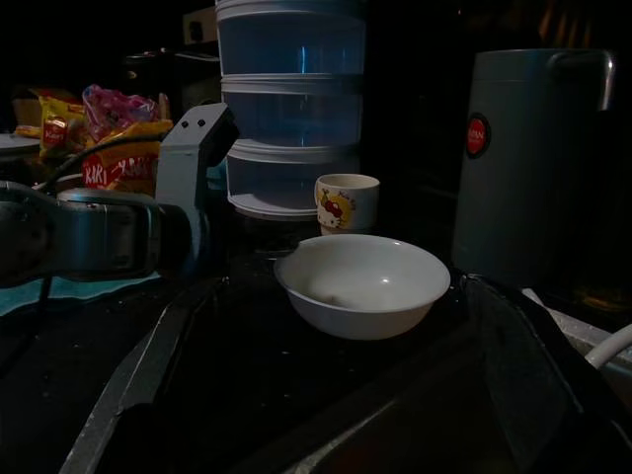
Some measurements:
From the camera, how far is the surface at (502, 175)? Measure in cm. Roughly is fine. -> 41 centimeters
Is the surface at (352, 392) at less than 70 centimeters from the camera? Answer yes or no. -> Yes
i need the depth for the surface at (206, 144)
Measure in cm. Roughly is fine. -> 30 centimeters
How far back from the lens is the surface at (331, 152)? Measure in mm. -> 599 millimeters
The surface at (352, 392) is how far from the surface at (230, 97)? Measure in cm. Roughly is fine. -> 49 centimeters
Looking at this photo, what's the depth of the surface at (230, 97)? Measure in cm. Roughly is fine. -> 62 centimeters
